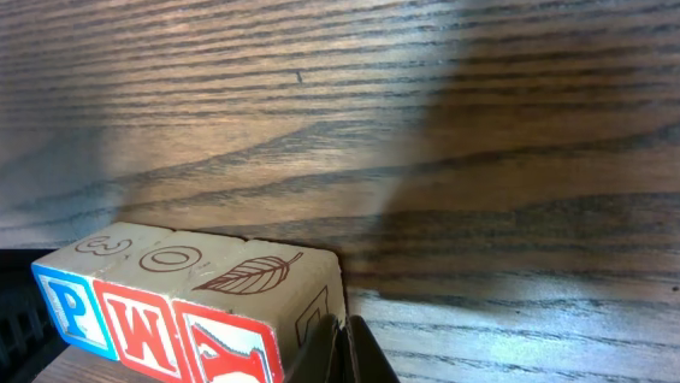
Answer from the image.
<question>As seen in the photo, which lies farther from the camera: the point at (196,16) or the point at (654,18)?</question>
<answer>The point at (196,16)</answer>
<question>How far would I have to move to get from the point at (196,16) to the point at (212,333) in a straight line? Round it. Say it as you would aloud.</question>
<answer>Eight centimetres</answer>
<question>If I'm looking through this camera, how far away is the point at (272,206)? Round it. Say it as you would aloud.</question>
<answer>Eleven centimetres</answer>
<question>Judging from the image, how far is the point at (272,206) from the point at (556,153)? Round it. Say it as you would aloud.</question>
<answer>Seven centimetres</answer>
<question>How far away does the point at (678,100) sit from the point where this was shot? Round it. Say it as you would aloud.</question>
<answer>Seven centimetres</answer>
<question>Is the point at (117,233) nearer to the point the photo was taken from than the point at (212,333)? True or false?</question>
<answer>False</answer>
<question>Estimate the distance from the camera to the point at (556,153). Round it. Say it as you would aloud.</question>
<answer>Eight centimetres</answer>
